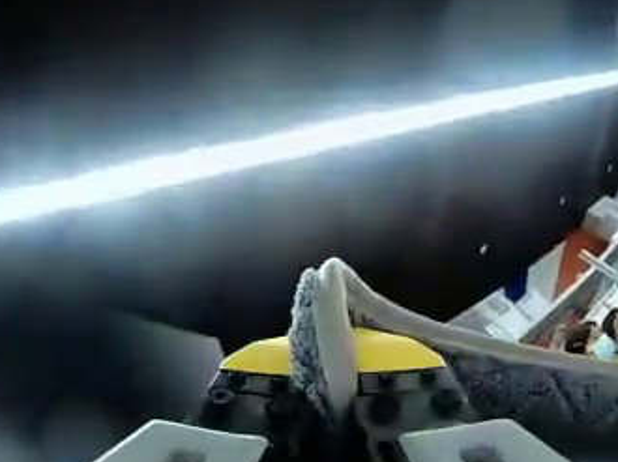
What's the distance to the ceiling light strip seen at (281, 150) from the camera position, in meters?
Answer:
1.839 m.
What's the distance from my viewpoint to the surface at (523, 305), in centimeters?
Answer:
287.6 cm.
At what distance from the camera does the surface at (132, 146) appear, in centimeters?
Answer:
155.8 cm.
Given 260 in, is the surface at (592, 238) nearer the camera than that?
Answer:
Yes.
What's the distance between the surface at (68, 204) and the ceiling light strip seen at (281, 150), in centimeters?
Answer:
103.5 cm.
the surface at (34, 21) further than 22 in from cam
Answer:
Yes.
